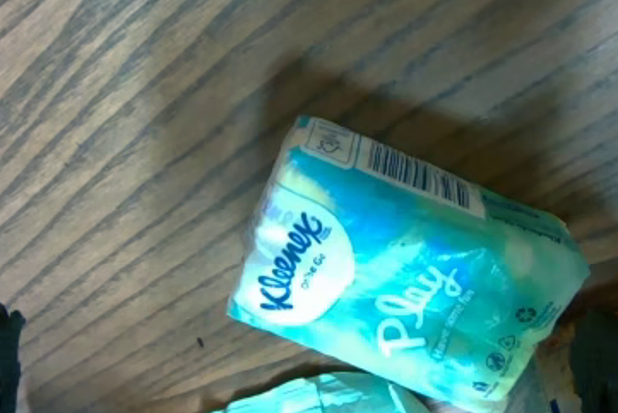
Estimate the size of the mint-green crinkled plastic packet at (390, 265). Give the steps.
Real size ≈ 7.3 cm
Opposite edges: (258, 210), (547, 331)
Size in pixels = sqrt((547 - 258)^2 + (331 - 210)^2) = 313 px
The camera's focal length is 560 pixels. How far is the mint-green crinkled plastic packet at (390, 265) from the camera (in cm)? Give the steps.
Distance = focal length * real size / size in pixels = 560 * 7.3 / 313 = 13.1 cm
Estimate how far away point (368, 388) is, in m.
0.17
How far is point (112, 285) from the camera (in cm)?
18.0
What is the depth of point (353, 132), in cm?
14.1
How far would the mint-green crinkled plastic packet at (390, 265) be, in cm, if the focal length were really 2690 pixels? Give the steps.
Distance = focal length * real size / size in pixels = 2690 * 7.3 / 313 = 62.7 cm
